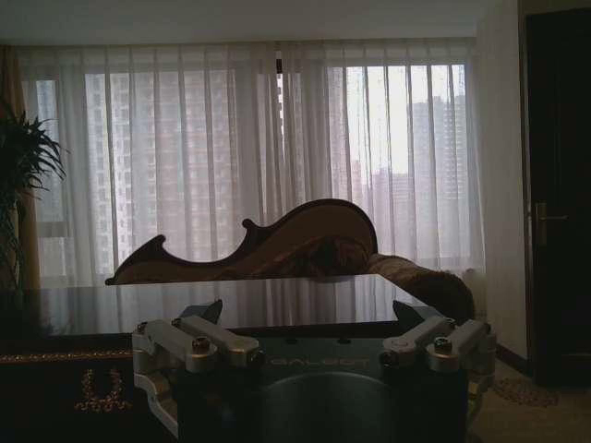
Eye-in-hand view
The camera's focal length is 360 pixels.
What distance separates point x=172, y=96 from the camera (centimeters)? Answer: That's 278.1cm.
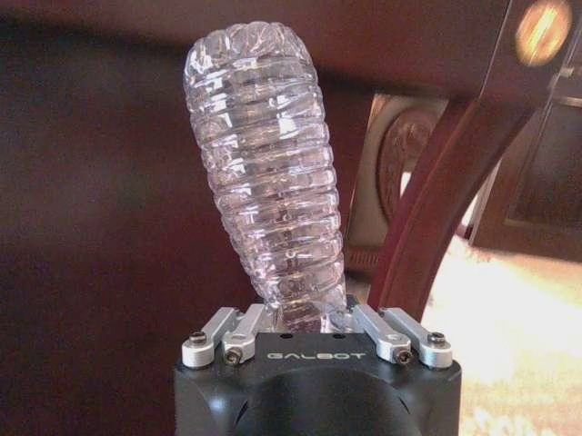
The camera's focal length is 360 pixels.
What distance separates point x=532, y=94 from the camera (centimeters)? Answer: That's 31.2cm.
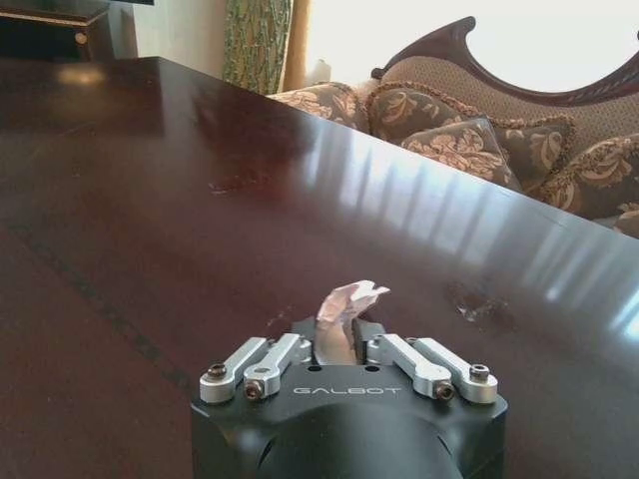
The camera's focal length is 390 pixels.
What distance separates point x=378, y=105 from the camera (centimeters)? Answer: That's 145.9cm.
